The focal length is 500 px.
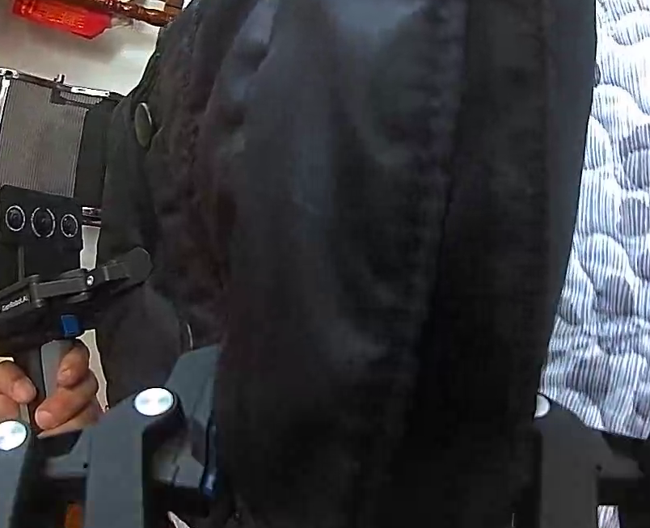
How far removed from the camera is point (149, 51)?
221.6cm

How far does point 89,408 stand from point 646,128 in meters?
0.370

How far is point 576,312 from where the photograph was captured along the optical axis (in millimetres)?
196

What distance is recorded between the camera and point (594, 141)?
19.4cm

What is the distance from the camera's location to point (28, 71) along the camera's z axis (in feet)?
6.087

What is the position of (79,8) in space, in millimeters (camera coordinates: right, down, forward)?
(-1082, -1059, 1756)

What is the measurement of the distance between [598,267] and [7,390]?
35.9cm

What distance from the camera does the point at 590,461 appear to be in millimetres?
66

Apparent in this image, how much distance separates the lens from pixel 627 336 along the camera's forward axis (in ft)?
0.574

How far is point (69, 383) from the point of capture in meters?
0.305

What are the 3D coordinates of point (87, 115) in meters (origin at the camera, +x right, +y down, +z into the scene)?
(-0.953, -0.562, 1.761)

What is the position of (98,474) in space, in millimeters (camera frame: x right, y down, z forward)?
(-33, 32, 64)

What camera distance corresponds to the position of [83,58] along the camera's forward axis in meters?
1.999

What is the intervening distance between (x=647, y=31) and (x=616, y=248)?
3.88 inches

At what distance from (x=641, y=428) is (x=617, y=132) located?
0.126 metres

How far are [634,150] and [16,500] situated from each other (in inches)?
8.92

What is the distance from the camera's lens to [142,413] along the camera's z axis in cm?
7.9

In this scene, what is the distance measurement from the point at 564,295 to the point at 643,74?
0.341ft
